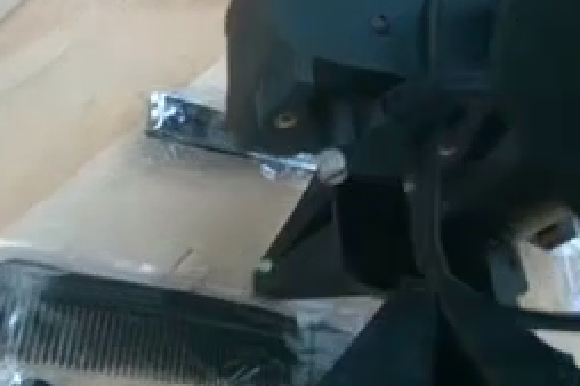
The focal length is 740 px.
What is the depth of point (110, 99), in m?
0.258
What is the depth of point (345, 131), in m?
0.152
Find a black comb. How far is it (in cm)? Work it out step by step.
Pixel: (74, 320)
Opposite edges: (155, 377), (169, 289)
Apparent size = √((169 - 155)² + (377 - 289)²) = 89 px
Physical size ≈ 2.8 cm
Distance = focal length · physical size / apparent size = 740 · 2.8 / 89 = 23.3 cm
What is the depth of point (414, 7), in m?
0.160
